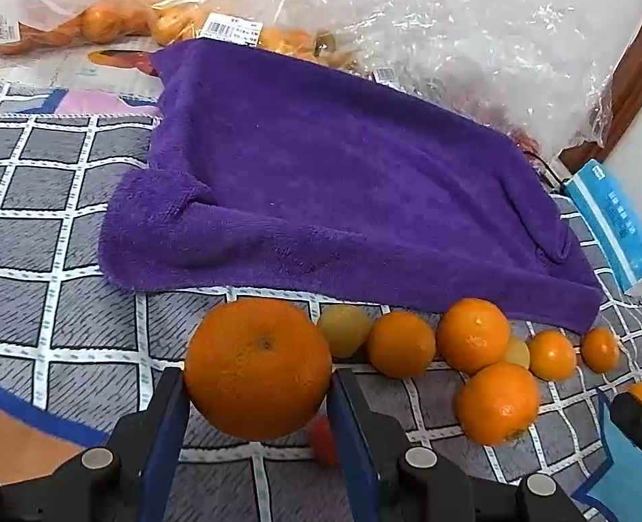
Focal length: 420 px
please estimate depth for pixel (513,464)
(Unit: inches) Approximately 7.4 inches.
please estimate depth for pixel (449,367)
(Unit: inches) Approximately 8.5 inches.
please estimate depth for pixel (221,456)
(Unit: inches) Approximately 5.4 inches.
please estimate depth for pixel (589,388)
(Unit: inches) Approximately 10.1 inches.
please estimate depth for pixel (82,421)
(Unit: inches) Approximately 4.8 inches.
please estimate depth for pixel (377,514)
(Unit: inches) Approximately 2.6 inches.
